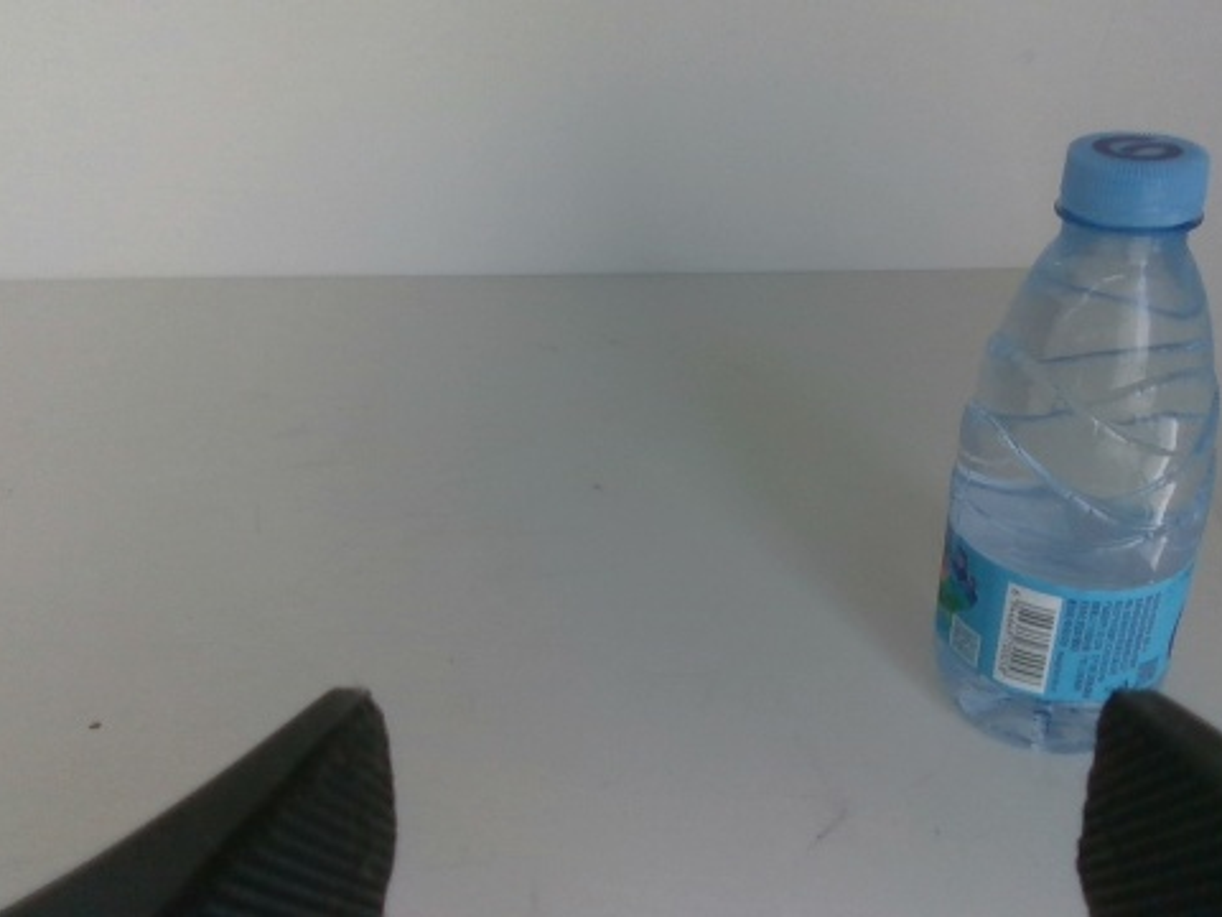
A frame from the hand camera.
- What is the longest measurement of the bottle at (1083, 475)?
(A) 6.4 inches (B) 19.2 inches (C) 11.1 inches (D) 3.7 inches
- A
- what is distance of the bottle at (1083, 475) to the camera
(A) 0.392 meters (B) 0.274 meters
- B
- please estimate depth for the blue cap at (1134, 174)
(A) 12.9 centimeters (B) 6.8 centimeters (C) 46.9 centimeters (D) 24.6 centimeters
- D
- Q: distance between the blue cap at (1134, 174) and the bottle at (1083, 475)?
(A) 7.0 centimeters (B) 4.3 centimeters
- A
